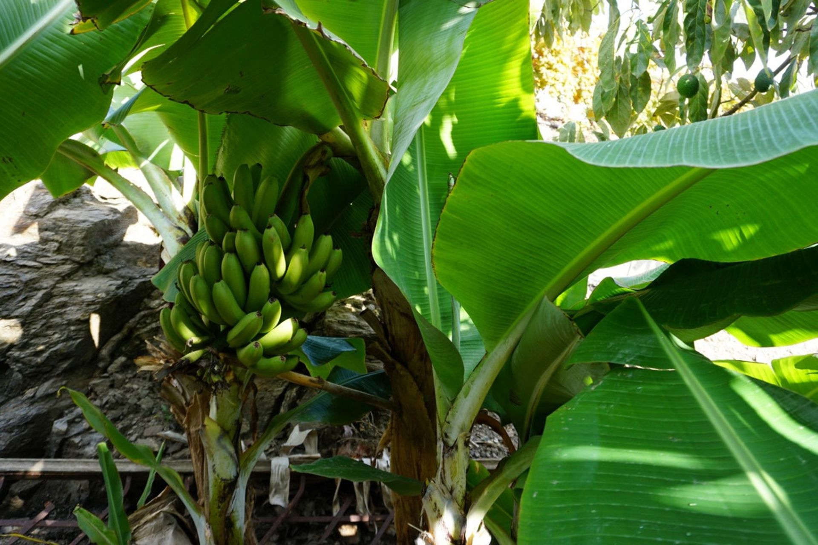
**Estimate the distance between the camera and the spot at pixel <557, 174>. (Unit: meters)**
1.23 meters from the camera.

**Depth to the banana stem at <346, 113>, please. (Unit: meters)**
I'd say 1.57 meters.

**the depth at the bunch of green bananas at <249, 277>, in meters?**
Depth: 1.55 meters.

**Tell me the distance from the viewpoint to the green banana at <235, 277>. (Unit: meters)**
1.52 meters.

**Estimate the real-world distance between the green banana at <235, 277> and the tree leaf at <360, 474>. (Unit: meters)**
Around 0.63 meters, point to point.

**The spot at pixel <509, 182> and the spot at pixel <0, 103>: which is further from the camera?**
The spot at pixel <0, 103> sits farther back.

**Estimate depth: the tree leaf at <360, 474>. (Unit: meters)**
1.67 meters, roughly.

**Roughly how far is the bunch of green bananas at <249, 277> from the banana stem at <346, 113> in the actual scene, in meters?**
That's roughly 0.48 meters.

